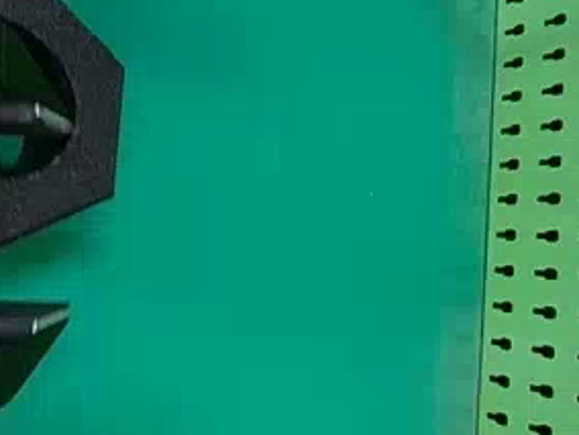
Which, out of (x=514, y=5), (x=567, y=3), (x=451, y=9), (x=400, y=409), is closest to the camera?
(x=400, y=409)

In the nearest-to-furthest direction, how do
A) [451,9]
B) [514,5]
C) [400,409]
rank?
[400,409] → [451,9] → [514,5]

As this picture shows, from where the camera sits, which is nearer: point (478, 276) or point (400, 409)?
point (400, 409)

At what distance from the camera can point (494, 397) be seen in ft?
2.051

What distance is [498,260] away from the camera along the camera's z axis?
644 mm

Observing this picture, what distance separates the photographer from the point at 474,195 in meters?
0.633

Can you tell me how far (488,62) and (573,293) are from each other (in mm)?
340

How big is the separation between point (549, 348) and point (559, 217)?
173 mm

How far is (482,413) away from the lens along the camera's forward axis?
2.075 ft

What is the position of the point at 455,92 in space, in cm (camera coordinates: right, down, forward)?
(21.4, -16.1, 58.7)

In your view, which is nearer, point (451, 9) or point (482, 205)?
point (451, 9)

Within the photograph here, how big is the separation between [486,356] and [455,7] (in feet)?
1.564

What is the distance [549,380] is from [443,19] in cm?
48.1

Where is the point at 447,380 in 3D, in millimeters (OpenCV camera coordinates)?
(201, 210, 579)

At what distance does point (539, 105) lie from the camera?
63.6 centimetres

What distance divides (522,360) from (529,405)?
5.7 centimetres

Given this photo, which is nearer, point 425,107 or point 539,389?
point 425,107

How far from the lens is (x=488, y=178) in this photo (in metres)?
0.661

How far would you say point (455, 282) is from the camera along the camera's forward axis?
588mm

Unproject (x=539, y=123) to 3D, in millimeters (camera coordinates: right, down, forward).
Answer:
(343, -130, 633)

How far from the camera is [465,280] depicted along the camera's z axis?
61.2 cm

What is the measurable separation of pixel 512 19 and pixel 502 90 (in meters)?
0.108

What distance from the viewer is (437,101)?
22.01 inches
